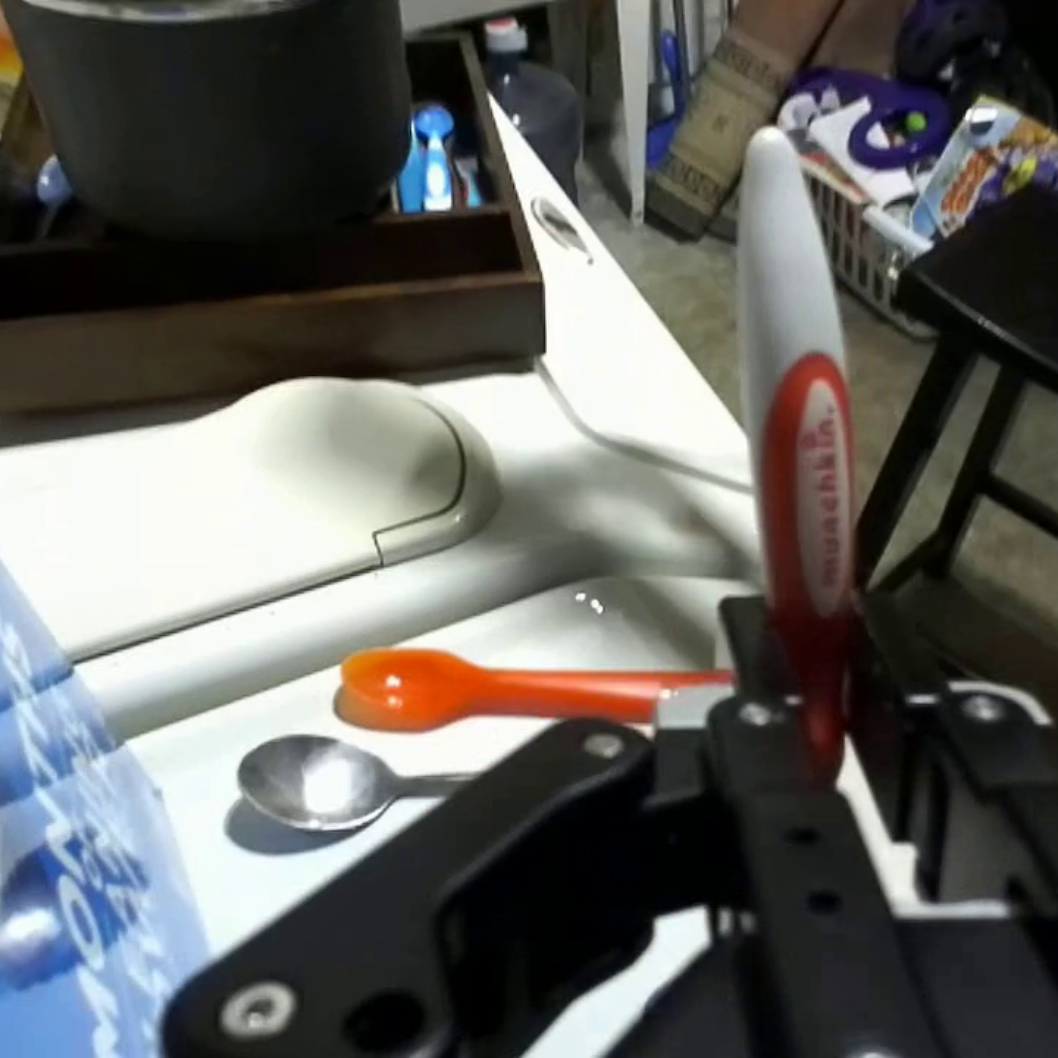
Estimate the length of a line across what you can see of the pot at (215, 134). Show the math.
True size ~ 18.0 cm
Edges: (40, 121), (409, 121)
Size in pixels = 409 - 40 = 369 px
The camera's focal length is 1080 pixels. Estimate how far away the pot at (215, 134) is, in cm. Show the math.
Distance = focal length * true size / size in pixels = 1080 * 18.0 / 369 = 52.7 cm
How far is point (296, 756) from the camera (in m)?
0.41
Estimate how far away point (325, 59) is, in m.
0.51
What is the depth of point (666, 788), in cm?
12.1
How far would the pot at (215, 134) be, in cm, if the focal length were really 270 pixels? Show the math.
Distance = focal length * true size / size in pixels = 270 * 18.0 / 369 = 13.2 cm
